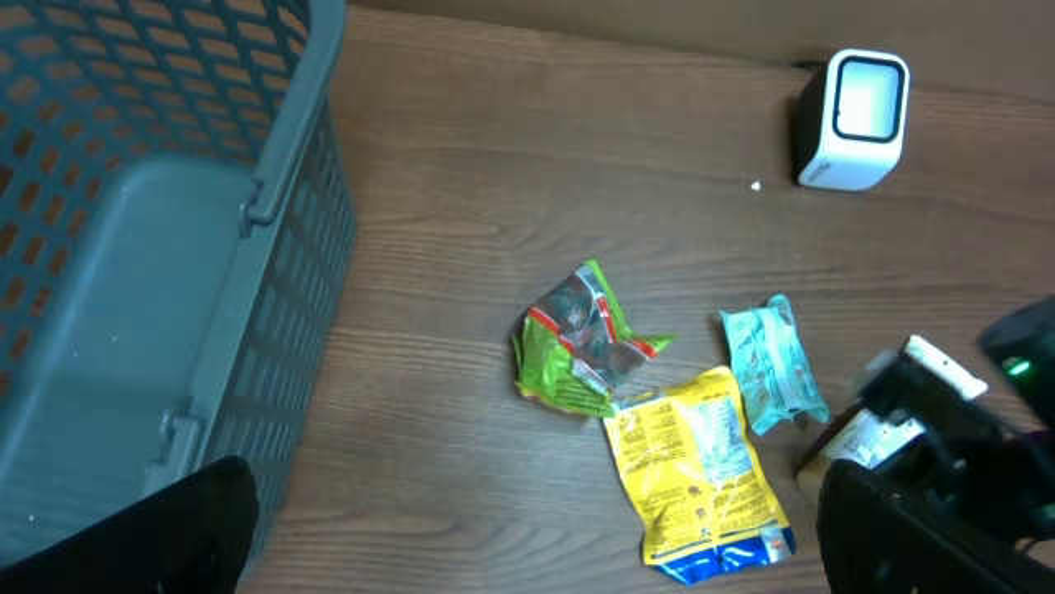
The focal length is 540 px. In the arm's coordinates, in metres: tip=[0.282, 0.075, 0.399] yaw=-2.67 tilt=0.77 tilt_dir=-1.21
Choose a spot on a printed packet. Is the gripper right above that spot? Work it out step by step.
Printed packet: pixel (581, 352)
Where the gripper would land: (479, 470)
Error right in the image: about 0.085 m
Error up in the image: about 0.100 m
Image right, in the arm's axes = (cos(yaw), sin(yaw)) = (cos(-2.67), sin(-2.67)) = (-0.891, -0.454)
Image up, in the arm's axes = (-sin(yaw), cos(yaw)) = (0.454, -0.891)
Move = error right * image right + error up * image up = 0.085 * (-0.891, -0.454) + 0.100 * (0.454, -0.891) = (-0.030, -0.128) m
New position = tip + move = (0.282, 0.075) + (-0.030, -0.128) = (0.252, -0.053) m
Length of the move = sqrt((-0.030)^2 + (-0.128)^2) = 0.131 m
Lined up (within 0.02 m)? 0.131 >= 0.02, so no
